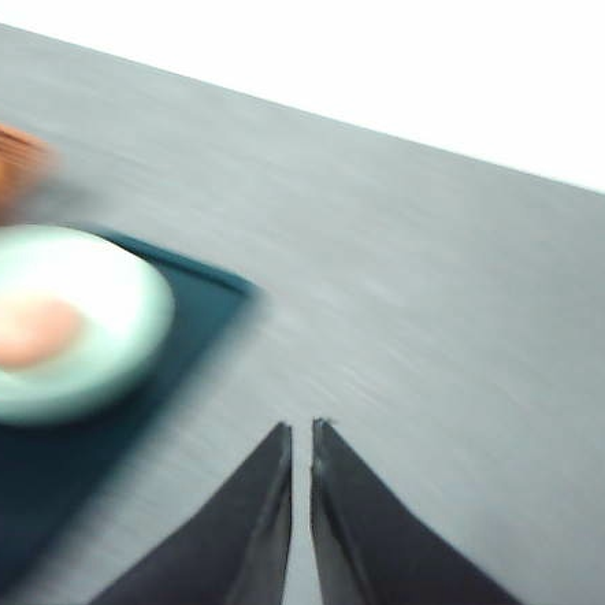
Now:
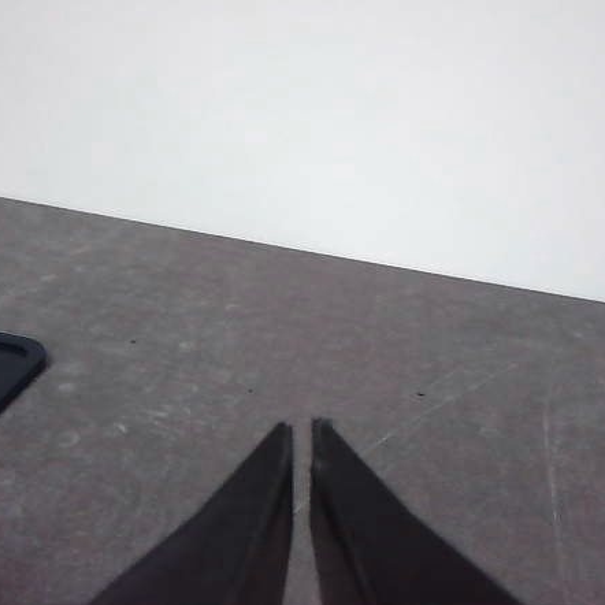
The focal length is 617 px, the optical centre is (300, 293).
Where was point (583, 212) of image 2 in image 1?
out of view
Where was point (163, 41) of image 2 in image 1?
out of view
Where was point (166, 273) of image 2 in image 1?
[365, 190]
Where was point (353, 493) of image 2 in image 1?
on the gripper
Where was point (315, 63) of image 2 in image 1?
out of view
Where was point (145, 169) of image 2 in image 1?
[352, 60]
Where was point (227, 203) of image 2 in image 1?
[437, 105]
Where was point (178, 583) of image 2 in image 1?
on the gripper
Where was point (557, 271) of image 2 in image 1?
out of view
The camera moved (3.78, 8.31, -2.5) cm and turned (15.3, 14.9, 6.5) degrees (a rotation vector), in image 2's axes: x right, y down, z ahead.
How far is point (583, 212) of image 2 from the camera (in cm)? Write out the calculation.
In image 1: out of view, so can't triangulate
Estimated depth ≈ 68.0 cm
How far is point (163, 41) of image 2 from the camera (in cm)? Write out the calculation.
In image 1: out of view, so can't triangulate
Estimated depth ≈ 66.0 cm
